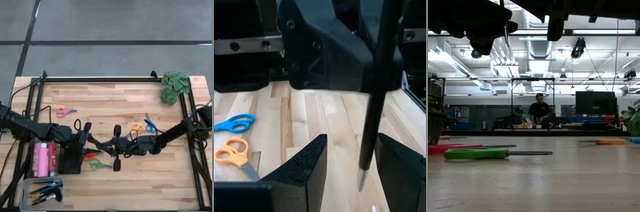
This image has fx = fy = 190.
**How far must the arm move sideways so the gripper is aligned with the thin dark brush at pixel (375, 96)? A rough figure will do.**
5 millimeters to the right

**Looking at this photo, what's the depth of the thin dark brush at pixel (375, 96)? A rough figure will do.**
70 millimeters

